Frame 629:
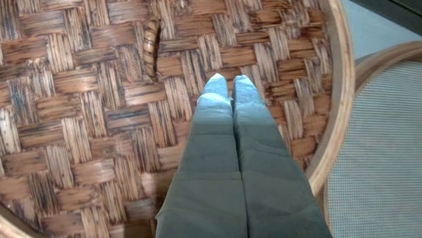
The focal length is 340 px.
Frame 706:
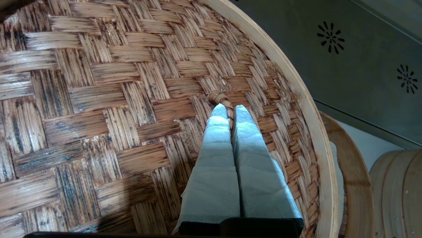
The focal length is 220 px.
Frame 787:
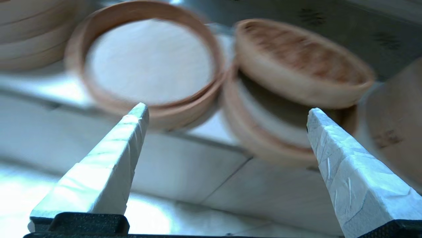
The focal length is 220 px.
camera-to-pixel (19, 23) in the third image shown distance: 324 millimeters
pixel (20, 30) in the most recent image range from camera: 331 millimeters
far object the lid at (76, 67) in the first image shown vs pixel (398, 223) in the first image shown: pixel (398, 223) in the first image shown
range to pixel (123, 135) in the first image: 194 millimeters
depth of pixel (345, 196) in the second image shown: 349 millimeters
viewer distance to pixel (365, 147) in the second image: 450 millimeters
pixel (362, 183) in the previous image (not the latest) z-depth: 332 millimeters
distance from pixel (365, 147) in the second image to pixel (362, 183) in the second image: 154 millimeters
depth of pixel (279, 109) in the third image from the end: 220 millimeters
